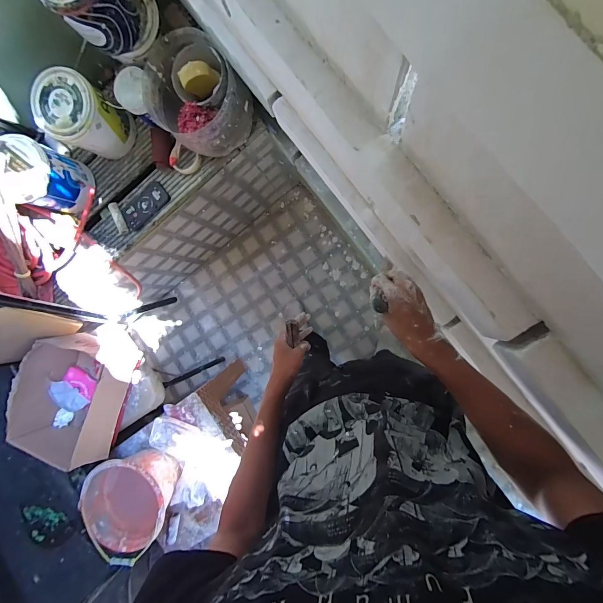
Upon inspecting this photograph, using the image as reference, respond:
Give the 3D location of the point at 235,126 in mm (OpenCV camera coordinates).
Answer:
(-178, -473, 861)

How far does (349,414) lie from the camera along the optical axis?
45.2cm

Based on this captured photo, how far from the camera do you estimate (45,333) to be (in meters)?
0.999

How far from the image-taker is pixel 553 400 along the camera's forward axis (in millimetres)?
375

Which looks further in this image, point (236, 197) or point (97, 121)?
point (236, 197)

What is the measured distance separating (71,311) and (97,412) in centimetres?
34.0

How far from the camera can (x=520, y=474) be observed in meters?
0.400

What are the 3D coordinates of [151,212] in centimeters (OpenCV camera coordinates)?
(-48.5, -28.6, 102.7)

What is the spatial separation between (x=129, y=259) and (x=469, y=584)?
117.9cm

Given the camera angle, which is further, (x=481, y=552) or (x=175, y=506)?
(x=175, y=506)

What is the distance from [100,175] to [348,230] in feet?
2.756

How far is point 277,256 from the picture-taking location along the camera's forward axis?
151.7 cm

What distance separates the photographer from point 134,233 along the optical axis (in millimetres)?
1037

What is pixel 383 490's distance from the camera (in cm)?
29.4

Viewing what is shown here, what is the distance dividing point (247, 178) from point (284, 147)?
247mm

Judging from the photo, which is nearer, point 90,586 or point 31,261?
point 90,586

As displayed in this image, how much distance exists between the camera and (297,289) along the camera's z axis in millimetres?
1509

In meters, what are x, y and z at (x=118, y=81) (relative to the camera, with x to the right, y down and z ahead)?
(-0.492, -0.593, 0.857)

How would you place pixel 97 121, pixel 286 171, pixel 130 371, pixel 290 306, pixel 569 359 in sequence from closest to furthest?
pixel 569 359
pixel 97 121
pixel 130 371
pixel 286 171
pixel 290 306

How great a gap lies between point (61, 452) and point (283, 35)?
1.329 metres

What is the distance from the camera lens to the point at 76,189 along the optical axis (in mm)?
1006

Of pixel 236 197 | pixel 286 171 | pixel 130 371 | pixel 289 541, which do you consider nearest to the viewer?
pixel 289 541

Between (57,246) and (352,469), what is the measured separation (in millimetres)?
1205
